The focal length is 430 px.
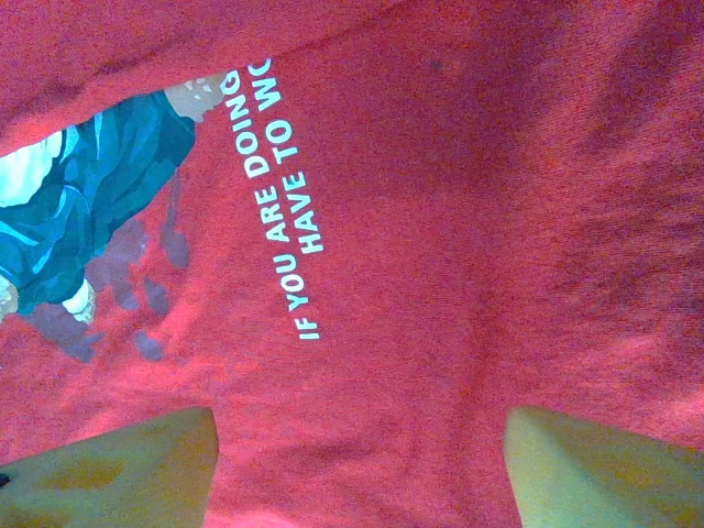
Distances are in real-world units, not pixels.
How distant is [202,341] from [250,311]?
0.035 m

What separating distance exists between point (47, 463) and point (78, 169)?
0.532 ft

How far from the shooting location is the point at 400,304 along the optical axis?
0.138 metres

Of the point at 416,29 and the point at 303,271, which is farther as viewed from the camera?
the point at 303,271

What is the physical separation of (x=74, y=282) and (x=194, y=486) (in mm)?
183

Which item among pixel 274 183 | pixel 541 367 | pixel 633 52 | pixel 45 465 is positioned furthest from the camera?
pixel 274 183

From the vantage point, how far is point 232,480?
8.32 inches

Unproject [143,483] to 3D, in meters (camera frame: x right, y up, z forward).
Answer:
(-0.032, -0.032, 0.064)

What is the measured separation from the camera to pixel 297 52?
128mm

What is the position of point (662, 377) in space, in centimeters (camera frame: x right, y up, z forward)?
(8.0, -2.8, 11.0)

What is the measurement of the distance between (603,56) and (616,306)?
60mm

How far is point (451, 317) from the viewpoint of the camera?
0.132 metres

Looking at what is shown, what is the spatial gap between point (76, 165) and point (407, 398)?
6.86 inches

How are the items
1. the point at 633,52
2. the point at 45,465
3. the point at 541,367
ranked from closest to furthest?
1. the point at 45,465
2. the point at 633,52
3. the point at 541,367

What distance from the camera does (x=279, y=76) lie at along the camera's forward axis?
134 millimetres

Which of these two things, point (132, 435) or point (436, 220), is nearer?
point (132, 435)

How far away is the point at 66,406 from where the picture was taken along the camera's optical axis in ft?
0.889

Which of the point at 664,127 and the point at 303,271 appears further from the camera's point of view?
the point at 303,271

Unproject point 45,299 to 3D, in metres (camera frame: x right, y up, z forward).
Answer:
(-0.174, -0.018, 0.240)

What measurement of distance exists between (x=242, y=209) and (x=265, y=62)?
0.050 meters

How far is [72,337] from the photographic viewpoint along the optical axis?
24.2 centimetres

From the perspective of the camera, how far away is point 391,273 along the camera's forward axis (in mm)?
136

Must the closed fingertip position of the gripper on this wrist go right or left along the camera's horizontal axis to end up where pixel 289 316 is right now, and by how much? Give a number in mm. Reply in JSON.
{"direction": "left", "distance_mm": 25}

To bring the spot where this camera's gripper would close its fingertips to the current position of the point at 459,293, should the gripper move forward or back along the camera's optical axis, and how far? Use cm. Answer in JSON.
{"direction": "forward", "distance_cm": 3.5}

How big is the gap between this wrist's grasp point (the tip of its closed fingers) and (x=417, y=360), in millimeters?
53

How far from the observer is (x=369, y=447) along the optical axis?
16.3 centimetres

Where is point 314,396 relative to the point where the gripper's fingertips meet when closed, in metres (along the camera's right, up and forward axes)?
(-0.017, -0.016, 0.075)
